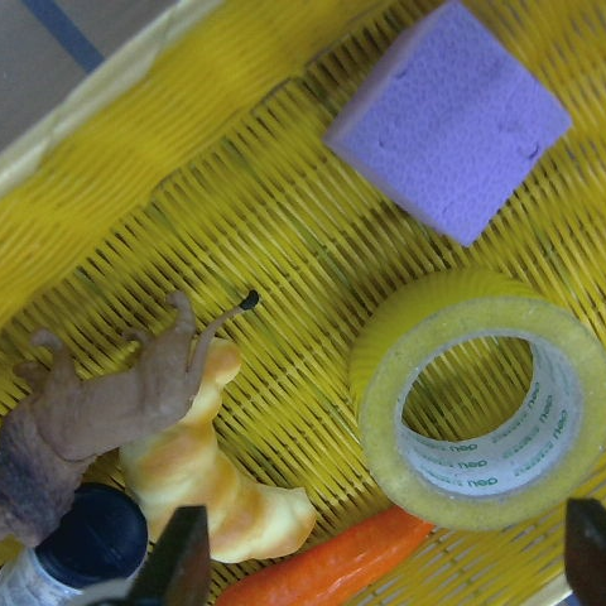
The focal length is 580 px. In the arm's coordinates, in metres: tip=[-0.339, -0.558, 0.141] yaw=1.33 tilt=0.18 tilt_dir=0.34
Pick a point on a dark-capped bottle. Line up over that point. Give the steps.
Dark-capped bottle: at (72, 543)
Where the gripper would land: (338, 360)
Offset right in the image: about -0.112 m
Offset up in the image: about -0.051 m
Image right, in the arm's axes = (cos(yaw), sin(yaw)) = (cos(1.33), sin(1.33)) = (0.238, 0.971)
Image up, in the arm's axes = (-sin(yaw), cos(yaw)) = (-0.971, 0.238)
Move = offset right * image right + offset up * image up = -0.112 * (0.238, 0.971) + (-0.051) * (-0.971, 0.238) = (0.023, -0.121) m
New position = tip + move = (-0.339, -0.558) + (0.023, -0.121) = (-0.316, -0.679) m
Distance to move = sqrt(0.023^2 + (-0.121)^2) = 0.123 m
Lined up before the move (within 0.02 m)? 0.123 >= 0.02, so no
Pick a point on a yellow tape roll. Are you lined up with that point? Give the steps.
Yellow tape roll: at (475, 297)
Where the gripper would land: (338, 360)
Offset right in the image: about 0.049 m
Offset up in the image: about 0.043 m
Image right, in the arm's axes = (cos(yaw), sin(yaw)) = (cos(1.33), sin(1.33)) = (0.238, 0.971)
Image up, in the arm's axes = (-sin(yaw), cos(yaw)) = (-0.971, 0.238)
Move = offset right * image right + offset up * image up = 0.049 * (0.238, 0.971) + 0.043 * (-0.971, 0.238) = (-0.030, 0.058) m
New position = tip + move = (-0.339, -0.558) + (-0.030, 0.058) = (-0.369, -0.500) m
Distance to move = sqrt((-0.030)^2 + 0.058^2) = 0.065 m
Lined up (within 0.02 m)? 0.065 >= 0.02, so no
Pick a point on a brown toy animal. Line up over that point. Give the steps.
Brown toy animal: at (86, 417)
Where the gripper would land: (338, 360)
Offset right in the image: about -0.102 m
Offset up in the image: about 0.001 m
Image right, in the arm's axes = (cos(yaw), sin(yaw)) = (cos(1.33), sin(1.33)) = (0.238, 0.971)
Image up, in the arm's axes = (-sin(yaw), cos(yaw)) = (-0.971, 0.238)
Move = offset right * image right + offset up * image up = -0.102 * (0.238, 0.971) + 0.001 * (-0.971, 0.238) = (-0.025, -0.099) m
New position = tip + move = (-0.339, -0.558) + (-0.025, -0.099) = (-0.364, -0.657) m
Distance to move = sqrt((-0.025)^2 + (-0.099)^2) = 0.102 m
Lined up before the move (within 0.02 m)? 0.102 >= 0.02, so no
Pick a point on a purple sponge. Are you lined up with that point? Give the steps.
Purple sponge: at (451, 121)
Where the gripper would land: (338, 360)
Offset right in the image: about 0.031 m
Offset up in the image: about 0.108 m
Image right, in the arm's axes = (cos(yaw), sin(yaw)) = (cos(1.33), sin(1.33)) = (0.238, 0.971)
Image up, in the arm's axes = (-sin(yaw), cos(yaw)) = (-0.971, 0.238)
Move = offset right * image right + offset up * image up = 0.031 * (0.238, 0.971) + 0.108 * (-0.971, 0.238) = (-0.097, 0.056) m
New position = tip + move = (-0.339, -0.558) + (-0.097, 0.056) = (-0.436, -0.502) m
Distance to move = sqrt((-0.097)^2 + 0.056^2) = 0.112 m
Lined up (within 0.02 m)? 0.112 >= 0.02, so no
